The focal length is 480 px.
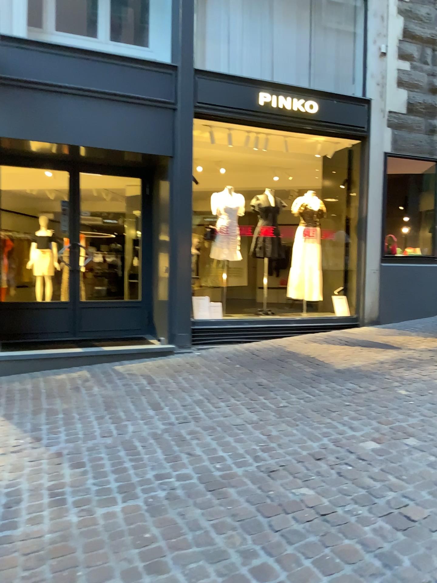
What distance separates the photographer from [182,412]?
3518 millimetres

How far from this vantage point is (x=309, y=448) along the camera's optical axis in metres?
2.75

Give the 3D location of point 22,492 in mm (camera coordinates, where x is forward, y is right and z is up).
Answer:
(2371, -953, -1011)

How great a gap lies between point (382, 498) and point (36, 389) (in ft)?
10.2

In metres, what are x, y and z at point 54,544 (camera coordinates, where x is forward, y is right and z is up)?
(1.94, -0.65, -1.03)

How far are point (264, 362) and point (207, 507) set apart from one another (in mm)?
2872

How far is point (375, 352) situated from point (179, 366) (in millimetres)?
2004

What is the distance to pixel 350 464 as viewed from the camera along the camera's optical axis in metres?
2.51

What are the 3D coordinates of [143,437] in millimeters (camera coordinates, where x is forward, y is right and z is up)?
(3045, -466, -955)

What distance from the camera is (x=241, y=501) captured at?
219cm

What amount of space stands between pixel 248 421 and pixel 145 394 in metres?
1.10

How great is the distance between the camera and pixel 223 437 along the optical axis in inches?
118

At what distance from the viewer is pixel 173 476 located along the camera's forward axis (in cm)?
248

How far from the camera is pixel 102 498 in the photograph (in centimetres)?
228

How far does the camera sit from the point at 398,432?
287 cm

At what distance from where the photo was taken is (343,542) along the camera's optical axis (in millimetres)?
1847
